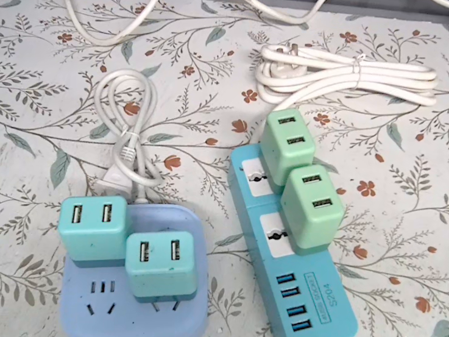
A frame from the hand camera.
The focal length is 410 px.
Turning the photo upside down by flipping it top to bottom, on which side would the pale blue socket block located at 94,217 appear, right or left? left
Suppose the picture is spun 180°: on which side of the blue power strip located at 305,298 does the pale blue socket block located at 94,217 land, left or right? right
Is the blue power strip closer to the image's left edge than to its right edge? no
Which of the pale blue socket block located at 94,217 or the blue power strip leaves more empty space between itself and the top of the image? the blue power strip
